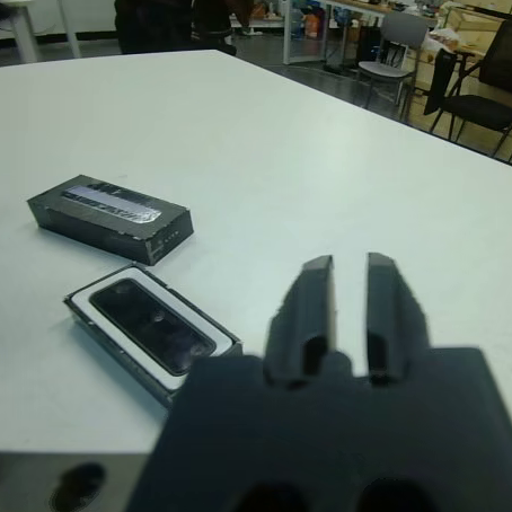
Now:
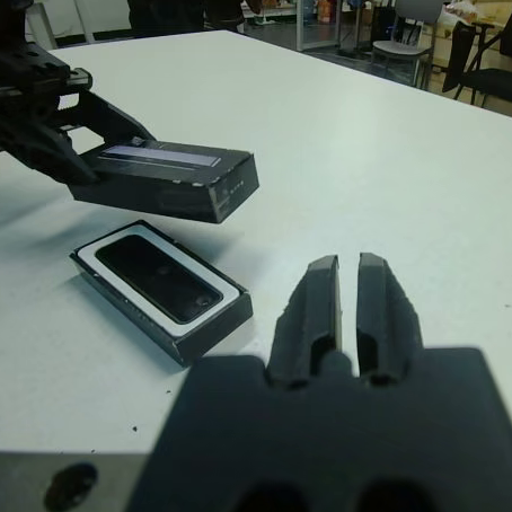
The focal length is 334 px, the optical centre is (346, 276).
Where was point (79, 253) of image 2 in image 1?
[73, 298]
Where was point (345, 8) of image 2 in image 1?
[333, 25]
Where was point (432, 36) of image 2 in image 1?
[416, 60]
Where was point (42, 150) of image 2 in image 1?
moved
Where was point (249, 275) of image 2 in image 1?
[239, 319]
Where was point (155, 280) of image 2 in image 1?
[149, 329]
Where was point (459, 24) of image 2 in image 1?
[441, 51]
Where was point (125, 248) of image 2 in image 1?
[119, 294]
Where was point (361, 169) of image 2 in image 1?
[346, 208]
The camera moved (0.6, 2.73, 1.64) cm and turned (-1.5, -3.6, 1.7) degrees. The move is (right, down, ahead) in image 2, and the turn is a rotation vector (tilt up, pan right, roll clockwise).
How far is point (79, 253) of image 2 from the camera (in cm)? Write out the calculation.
Same point in image 1: (73, 298)
Lens distortion: small
With the camera's turn undone = (73, 298) rotated by (1.5, 3.6, -1.7) degrees = (107, 296)
Shift in y = 296 - 253 = 43 px
Pixels from centre = 296 - 276 = 20 px
Depth = (focal length * move down - pixels from centre * move ahead) / shift = (334 * 2.73 - 20 * 1.64) / 43 = (911.82 - 32.8) / 43 = 879.02 / 43 = 20.4 cm
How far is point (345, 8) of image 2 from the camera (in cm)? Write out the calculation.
Same point in image 1: (333, 25)
Lens distortion: small
With the camera's turn undone = (333, 25) rotated by (1.5, 3.6, -1.7) degrees = (346, 12)
Shift in y = 12 - 8 = 4 px, too small to triangulate
Depth by eye: about 370.5 cm
